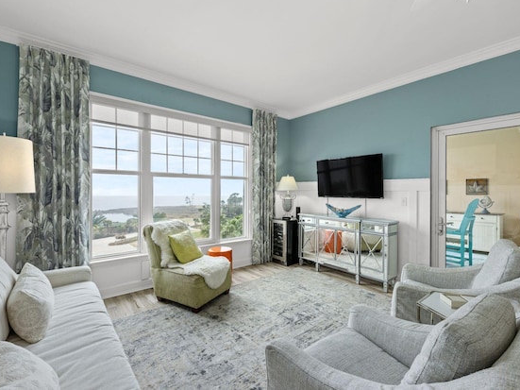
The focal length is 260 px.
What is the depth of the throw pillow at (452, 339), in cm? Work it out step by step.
Endpoints: (401, 383), (511, 302)
True span ≈ 43.5 cm
Span in pixels = √((511 − 401)² + (383 − 302)²) = 137 px
Depth = focal length × true span ÷ span in pixels = 260 × 43.5 ÷ 137 = 82.6 cm
